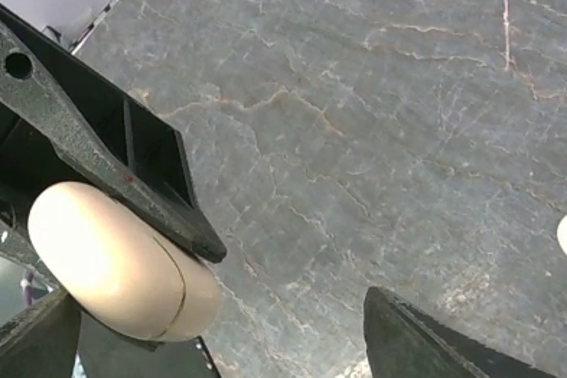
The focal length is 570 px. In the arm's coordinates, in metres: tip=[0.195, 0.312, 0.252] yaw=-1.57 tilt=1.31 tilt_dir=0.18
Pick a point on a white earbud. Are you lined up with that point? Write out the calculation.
White earbud: at (132, 279)
Going straight down, the gripper lands at: (222, 301)
Offset right in the image ≈ -0.006 m
Offset up in the image ≈ 0.000 m
Image right, in the arm's axes = (cos(yaw), sin(yaw)) = (cos(-1.57), sin(-1.57)) = (0.001, -1.000)
Image up, in the arm's axes = (-sin(yaw), cos(yaw)) = (1.000, 0.001)
Move = offset right · image right + offset up · image up = -0.006 · (0.001, -1.000) + 0.000 · (1.000, 0.001) = (0.000, 0.006) m
Target = tip + move = (0.195, 0.312) + (0.000, 0.006) = (0.195, 0.318) m
Distance to move = √(0.000² + 0.006²) = 0.006 m
Lined up (within 0.02 m)? 0.006 < 0.02, so yes
